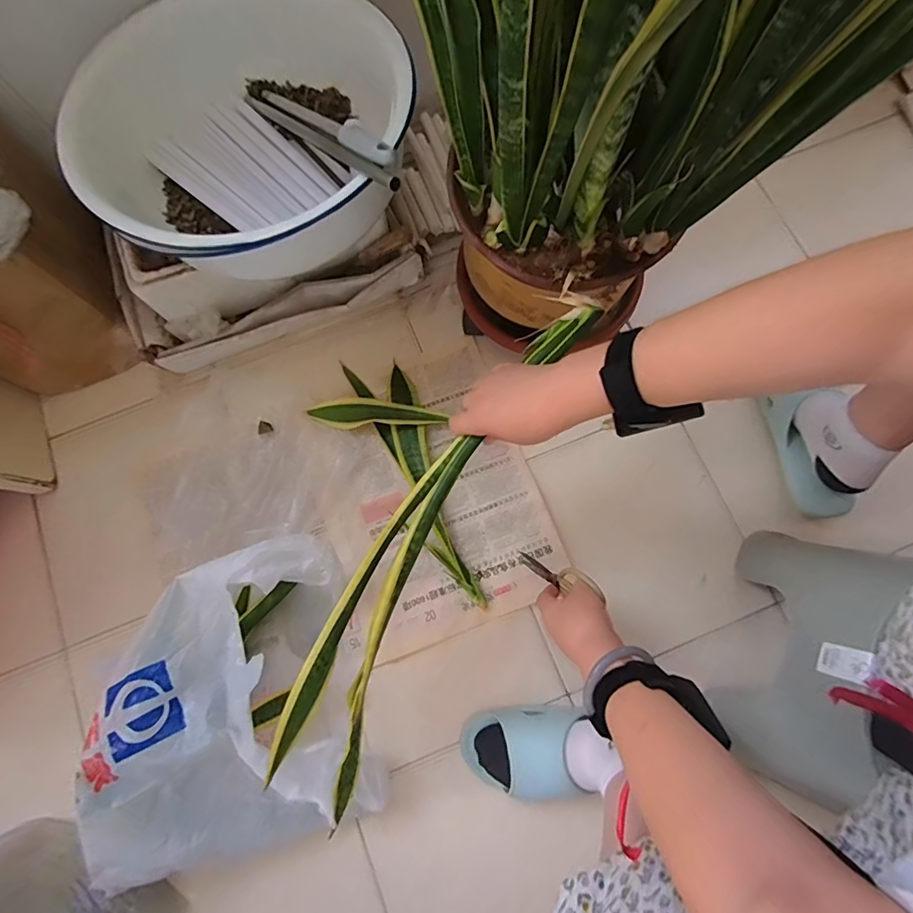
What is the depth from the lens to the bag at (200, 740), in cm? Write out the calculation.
Edge pixels: (313, 538), (93, 887)
Real size across the line of sight ≈ 48.3 cm
Apparent size = √((313 − 93)² + (887 − 538)²) = 413 px
Focal length ≈ 510 px
Distance from the camera = focal length × real size ÷ apparent size = 510 × 48.3 ÷ 413 = 59.6 cm
